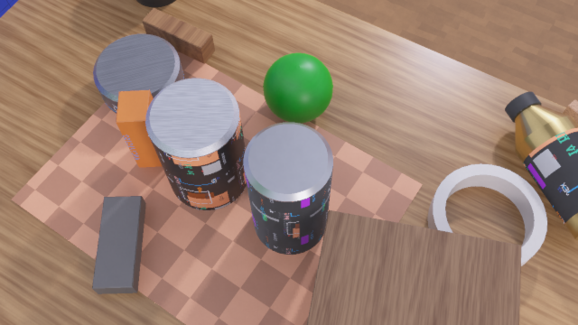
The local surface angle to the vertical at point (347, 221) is 90°.
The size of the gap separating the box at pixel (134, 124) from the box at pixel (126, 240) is 38 millimetres.
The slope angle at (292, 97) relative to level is 50°.
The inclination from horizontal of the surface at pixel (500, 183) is 89°.
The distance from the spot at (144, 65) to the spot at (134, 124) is 104 millimetres.
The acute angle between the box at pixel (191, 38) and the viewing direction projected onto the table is 58°.
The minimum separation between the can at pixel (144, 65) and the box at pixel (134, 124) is 21 millimetres.
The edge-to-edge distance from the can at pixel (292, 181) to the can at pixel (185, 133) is 19 millimetres.
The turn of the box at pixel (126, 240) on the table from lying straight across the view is 89°.
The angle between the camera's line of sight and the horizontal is 62°.
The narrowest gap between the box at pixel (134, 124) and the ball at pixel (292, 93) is 99 millimetres.
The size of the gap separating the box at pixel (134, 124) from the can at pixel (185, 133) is 7 millimetres.
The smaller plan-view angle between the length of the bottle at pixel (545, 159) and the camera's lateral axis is 67°.
